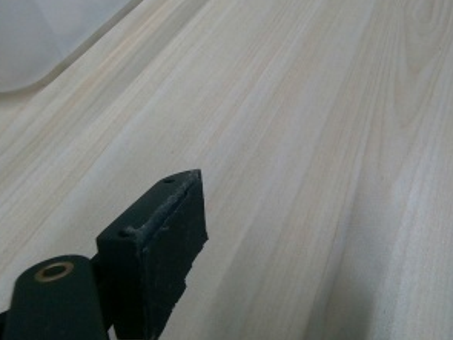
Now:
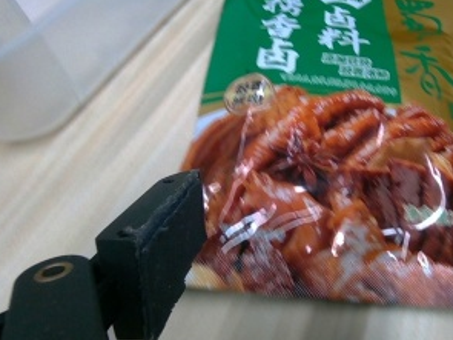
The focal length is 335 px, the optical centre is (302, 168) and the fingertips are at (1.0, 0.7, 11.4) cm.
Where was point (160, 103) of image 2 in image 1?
[146, 66]
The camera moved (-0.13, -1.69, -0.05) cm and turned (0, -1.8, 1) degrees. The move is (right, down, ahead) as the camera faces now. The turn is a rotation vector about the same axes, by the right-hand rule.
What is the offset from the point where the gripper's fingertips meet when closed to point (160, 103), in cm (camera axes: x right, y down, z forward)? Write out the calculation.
Match in image 1: (146, 66)
Lens distortion: small
Corrected for the turn = (146, 66) rotated by (0, 1.8, -1) degrees = (157, 70)
Parallax in y = 70 - 103 = -33 px
Pixels from centre = 70 - 168 = -98 px
Depth = (focal length · move down - pixels from centre · move ahead) / parallax = (335 · (-1.69) - (-98) · (-0.05)) / (-33) = (-566.15 - 4.9) / (-33) = -571.05 / (-33) = 17.3 cm
Right of the camera = (x - centre x) · depth / focal length = (160 - 302) · 17.3 / 335 = -7.3 cm
Down from the camera = (y - centre y) · depth / focal length = (103 - 168) · 17.3 / 335 = -3.4 cm
From the fingertips = (right, down, depth) - fingertips = (-7.3, -3.4, 17.3) - (1.0, 0.7, 11.4) = (-8.3, -4.1, 5.9) cm
Would the fingertips close on that exact spot? no
